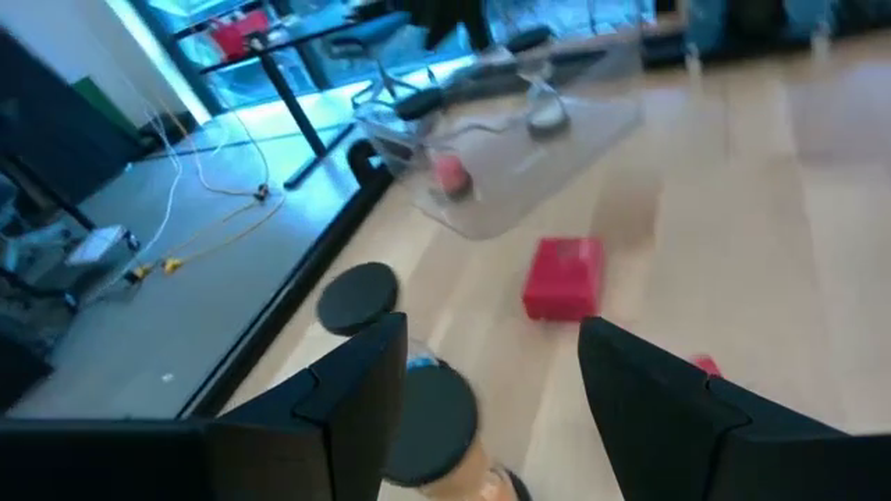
Is the dark round end cap at 359,294 left or right of the robot hand? Reply in plain English. -> In this image, the dark round end cap at 359,294 sits on the gripper's left.
is the gripper right of the red block at 561,291
Return a boolean. -> false
